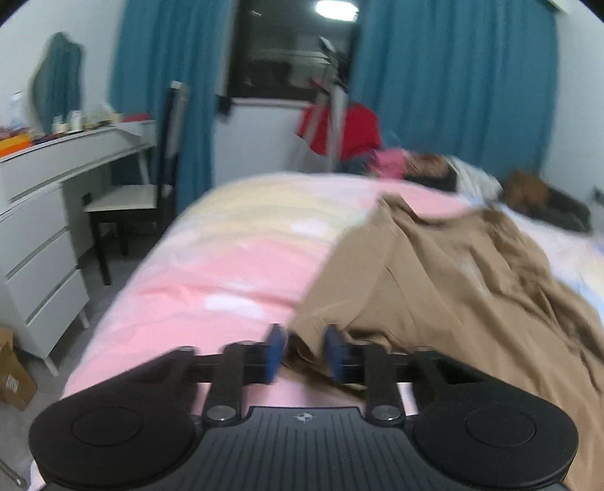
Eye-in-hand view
est. distance the surface at <142, 212> to the surface at <204, 86>: 2.7 feet.
the surface at <162, 194> observed depth: 3.5 feet.
depth order the surface at <405, 109> vs the surface at <142, 212> - farther: The surface at <405, 109>.
